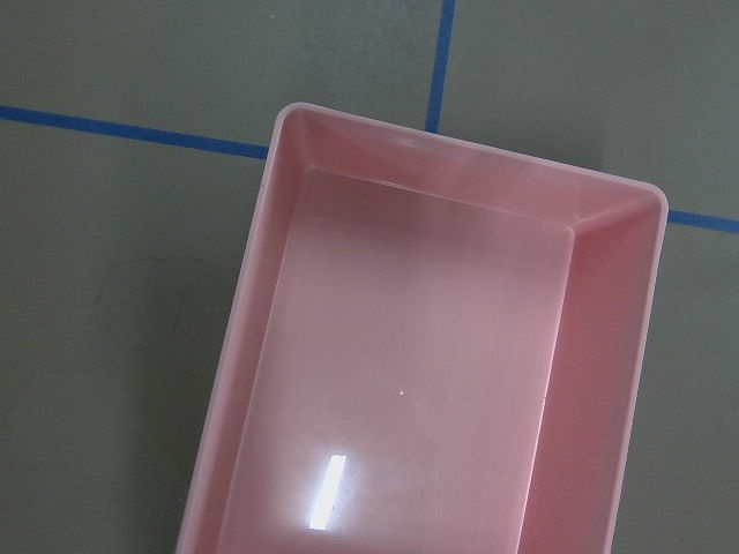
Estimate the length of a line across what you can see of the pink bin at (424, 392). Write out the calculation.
True span: about 24.5 cm
Edges: (229, 325), (632, 418)
Apparent span = sqrt((632 - 229)^2 + (418 - 325)^2) = 414 px
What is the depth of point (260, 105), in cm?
41.6
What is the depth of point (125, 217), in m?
0.403
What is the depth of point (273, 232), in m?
0.356
